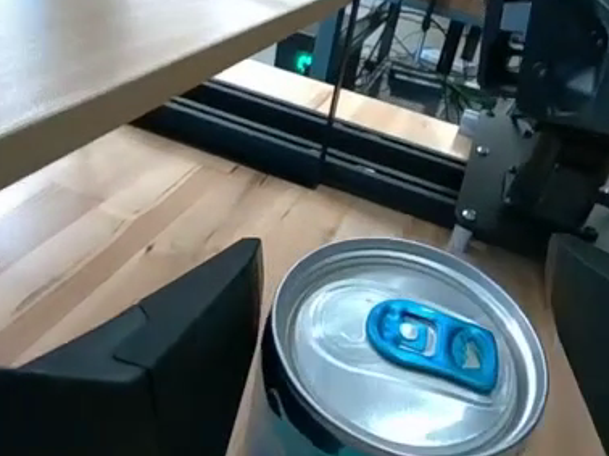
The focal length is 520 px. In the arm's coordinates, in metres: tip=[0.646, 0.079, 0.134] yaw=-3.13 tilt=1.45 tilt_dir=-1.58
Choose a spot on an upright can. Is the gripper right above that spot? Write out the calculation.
Upright can: pixel (410, 347)
Going straight down, the gripper lands at: (403, 263)
Error right in the picture: about 0.001 m
Error up in the picture: about -0.021 m
Picture right, in the arm's axes = (cos(yaw), sin(yaw)) = (cos(-3.13), sin(-3.13)) = (-1.000, -0.012)
Picture up, in the arm's axes = (-sin(yaw), cos(yaw)) = (0.012, -1.000)
Move = error right * picture right + error up * picture up = 0.001 * (-1.000, -0.012) + (-0.021) * (0.012, -1.000) = (-0.001, 0.021) m
New position = tip + move = (0.646, 0.079) + (-0.001, 0.021) = (0.645, 0.100) m
Distance to move = sqrt((-0.001)^2 + 0.021^2) = 0.021 m
Lined up (within 0.02 m)? 0.021 >= 0.02, so no
